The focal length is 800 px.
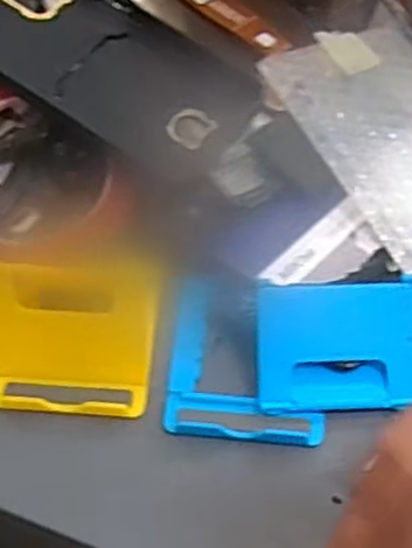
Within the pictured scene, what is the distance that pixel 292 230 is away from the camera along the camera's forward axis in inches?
15.19

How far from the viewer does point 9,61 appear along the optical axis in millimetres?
404

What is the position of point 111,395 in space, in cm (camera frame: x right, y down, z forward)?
(-4.3, 5.5, 35.7)

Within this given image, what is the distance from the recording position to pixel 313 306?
1.166 feet

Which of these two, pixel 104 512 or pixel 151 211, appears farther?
pixel 151 211

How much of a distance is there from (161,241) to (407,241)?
0.375 ft

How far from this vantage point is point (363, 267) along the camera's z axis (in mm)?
368

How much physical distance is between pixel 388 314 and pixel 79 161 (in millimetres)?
169

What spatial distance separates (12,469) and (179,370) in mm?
87

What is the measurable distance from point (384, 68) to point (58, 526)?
11.18 inches

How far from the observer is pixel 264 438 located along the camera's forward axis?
346 millimetres

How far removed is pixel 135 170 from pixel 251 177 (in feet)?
0.184

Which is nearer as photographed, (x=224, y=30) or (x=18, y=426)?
(x=18, y=426)

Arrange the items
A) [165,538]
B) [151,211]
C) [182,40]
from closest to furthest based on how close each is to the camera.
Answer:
[165,538]
[151,211]
[182,40]

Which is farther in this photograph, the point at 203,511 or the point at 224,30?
the point at 224,30

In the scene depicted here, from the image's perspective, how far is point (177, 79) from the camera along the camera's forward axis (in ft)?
1.351

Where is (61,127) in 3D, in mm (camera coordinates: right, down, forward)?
(-72, -72, 403)

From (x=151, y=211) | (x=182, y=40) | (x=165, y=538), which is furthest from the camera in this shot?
(x=182, y=40)

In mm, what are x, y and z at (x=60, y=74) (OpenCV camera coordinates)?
(-73, -99, 406)

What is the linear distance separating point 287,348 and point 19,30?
21.4 centimetres

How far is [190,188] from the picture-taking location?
1.279ft

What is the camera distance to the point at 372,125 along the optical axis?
1.323 feet

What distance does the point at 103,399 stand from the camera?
0.356 m
